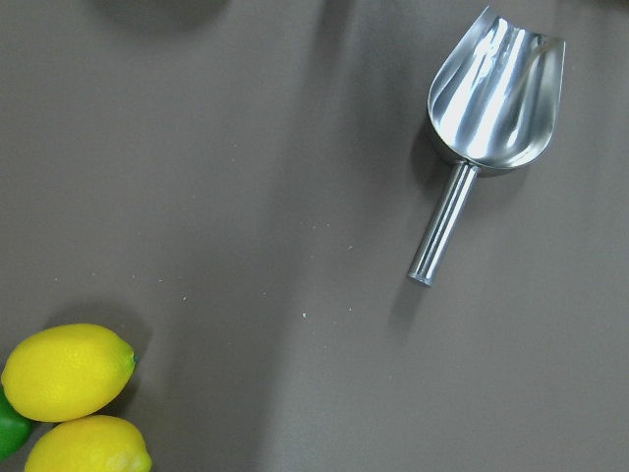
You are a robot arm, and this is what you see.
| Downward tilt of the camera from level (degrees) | 85 |
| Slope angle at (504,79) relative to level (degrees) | 5 |
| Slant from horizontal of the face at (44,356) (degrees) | 20 |
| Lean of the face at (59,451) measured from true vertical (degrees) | 56 |
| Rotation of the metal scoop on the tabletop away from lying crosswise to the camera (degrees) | 63 |
